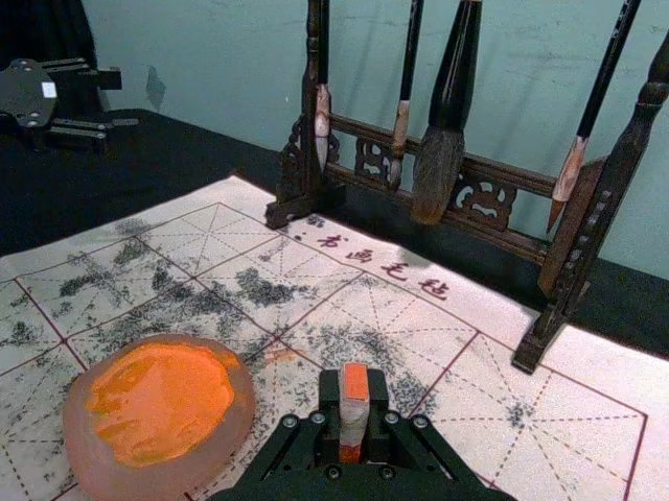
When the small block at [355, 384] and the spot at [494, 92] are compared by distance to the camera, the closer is the small block at [355, 384].
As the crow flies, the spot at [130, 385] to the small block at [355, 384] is 15 cm.
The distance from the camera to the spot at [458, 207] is 31 cm.
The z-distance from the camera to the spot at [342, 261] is 36 cm.
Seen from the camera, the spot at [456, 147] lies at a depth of 27 cm.
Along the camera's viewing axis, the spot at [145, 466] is 19 cm out.
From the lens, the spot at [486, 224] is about 29 cm away.
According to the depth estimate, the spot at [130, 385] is 22 cm from the camera.
